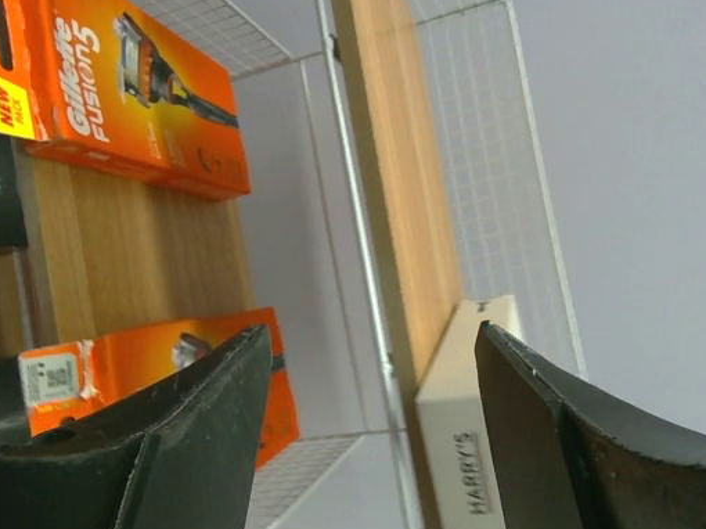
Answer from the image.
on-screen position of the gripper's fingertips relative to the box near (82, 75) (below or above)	below
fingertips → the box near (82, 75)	21.7cm
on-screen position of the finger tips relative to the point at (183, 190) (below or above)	below
